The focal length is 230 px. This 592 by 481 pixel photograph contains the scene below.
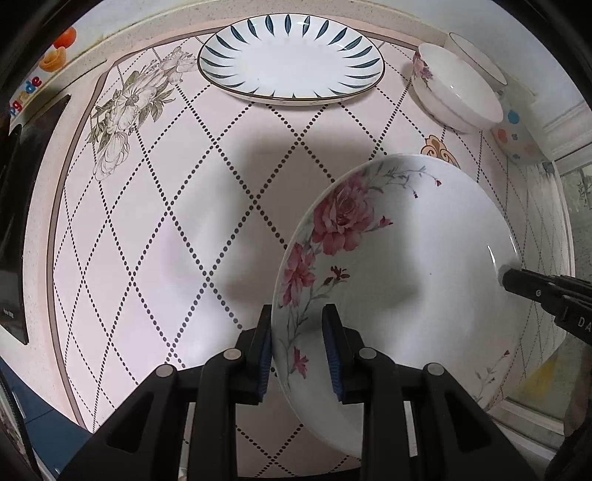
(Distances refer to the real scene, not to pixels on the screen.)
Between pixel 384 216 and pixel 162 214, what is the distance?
7.05 inches

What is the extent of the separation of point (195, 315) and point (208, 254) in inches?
1.92

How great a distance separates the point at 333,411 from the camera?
0.374 feet

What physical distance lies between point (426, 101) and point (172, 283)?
11.73 inches

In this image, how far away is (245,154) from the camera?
0.176m

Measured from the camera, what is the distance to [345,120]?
0.185 m

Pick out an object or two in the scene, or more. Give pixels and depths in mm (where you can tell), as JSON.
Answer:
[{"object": "window ledge", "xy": [570, 122]}, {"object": "blue-striped plate", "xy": [292, 61], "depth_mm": 193}, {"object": "counter", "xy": [177, 207], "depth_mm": 168}]

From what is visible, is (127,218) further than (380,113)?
No

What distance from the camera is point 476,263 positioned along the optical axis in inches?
6.05

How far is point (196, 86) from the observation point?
0.604 ft

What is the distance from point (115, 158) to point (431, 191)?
0.305 m

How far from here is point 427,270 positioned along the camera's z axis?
16.6cm

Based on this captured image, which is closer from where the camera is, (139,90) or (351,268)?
(351,268)

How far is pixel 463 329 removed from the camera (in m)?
0.158

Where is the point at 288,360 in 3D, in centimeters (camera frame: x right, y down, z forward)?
(-0.5, 6.0, 11.3)

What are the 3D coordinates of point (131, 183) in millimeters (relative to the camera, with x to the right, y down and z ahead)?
(-157, -63, 168)

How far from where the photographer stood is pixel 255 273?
6.51 inches
